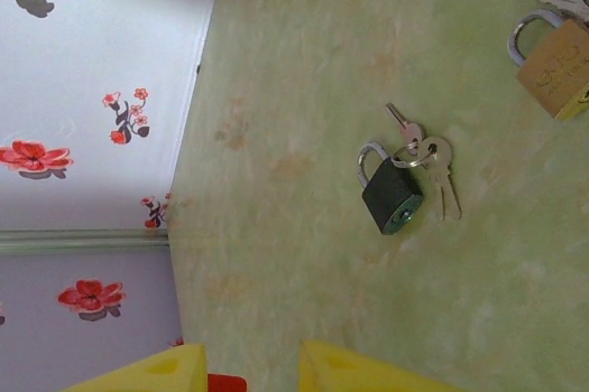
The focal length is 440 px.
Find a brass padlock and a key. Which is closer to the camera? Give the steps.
Brass padlock: pixel (559, 74), depth ≈ 14.8 cm
Key: pixel (434, 147), depth ≈ 21.0 cm
Compare the depths: 14.8 < 21.0
Answer: brass padlock
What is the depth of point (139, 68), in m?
0.623
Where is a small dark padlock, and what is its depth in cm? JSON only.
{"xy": [392, 195], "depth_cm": 22.4}
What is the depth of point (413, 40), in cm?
22.7
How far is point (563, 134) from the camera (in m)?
0.155
